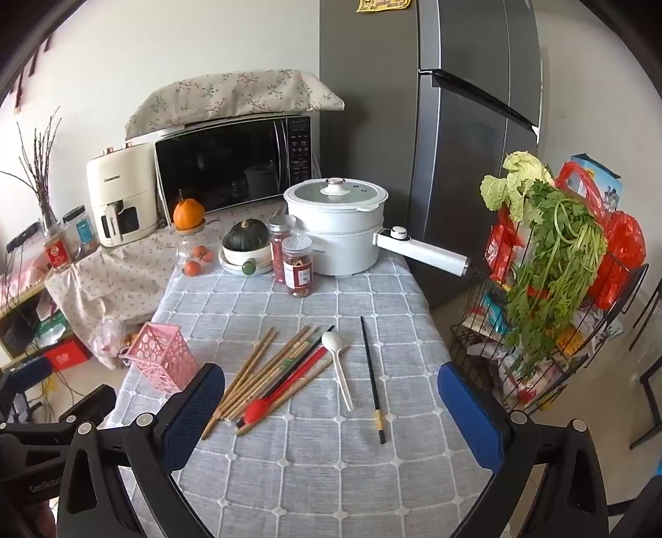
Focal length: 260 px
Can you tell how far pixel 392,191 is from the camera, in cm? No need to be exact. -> about 69 centimeters
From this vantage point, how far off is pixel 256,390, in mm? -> about 345 millimeters
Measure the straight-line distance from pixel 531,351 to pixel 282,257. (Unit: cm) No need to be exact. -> about 48 centimeters
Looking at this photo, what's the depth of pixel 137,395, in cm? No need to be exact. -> about 31 centimeters
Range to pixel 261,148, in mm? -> about 597 millimeters
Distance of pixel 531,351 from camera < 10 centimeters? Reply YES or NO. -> NO
